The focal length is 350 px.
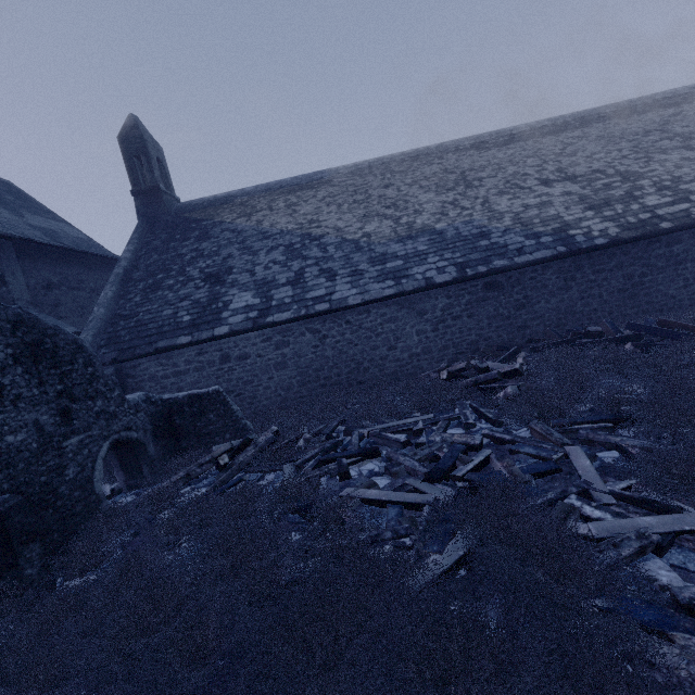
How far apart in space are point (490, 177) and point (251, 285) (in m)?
10.2

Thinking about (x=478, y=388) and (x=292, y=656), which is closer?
(x=292, y=656)

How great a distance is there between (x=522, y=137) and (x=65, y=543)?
67.1ft

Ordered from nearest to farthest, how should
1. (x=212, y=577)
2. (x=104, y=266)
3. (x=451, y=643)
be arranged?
(x=451, y=643) → (x=212, y=577) → (x=104, y=266)

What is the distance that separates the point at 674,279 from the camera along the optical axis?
1066 centimetres

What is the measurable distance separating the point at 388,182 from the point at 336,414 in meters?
10.5

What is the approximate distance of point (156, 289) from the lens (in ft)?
39.6

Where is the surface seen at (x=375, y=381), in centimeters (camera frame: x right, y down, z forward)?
(85, 106, 1073)

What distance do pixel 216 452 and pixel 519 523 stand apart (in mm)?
5829

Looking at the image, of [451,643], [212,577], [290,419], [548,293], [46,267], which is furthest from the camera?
[46,267]

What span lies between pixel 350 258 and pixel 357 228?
1.75 metres

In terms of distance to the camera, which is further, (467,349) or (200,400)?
(467,349)

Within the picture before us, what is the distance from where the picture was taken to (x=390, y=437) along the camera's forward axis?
262 inches

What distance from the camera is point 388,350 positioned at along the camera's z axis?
1062 cm

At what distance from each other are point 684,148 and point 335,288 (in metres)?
14.5

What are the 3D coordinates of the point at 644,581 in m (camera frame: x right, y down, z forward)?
(2.45, 1.93, 2.86)

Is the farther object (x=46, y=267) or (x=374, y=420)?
(x=46, y=267)

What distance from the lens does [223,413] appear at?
810 centimetres

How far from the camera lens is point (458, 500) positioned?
151 inches

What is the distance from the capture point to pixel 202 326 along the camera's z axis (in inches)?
416

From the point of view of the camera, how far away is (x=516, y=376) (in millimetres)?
7863

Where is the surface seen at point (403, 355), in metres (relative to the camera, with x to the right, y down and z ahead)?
(1.71, 0.25, 10.66)

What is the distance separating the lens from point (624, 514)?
11.5 ft
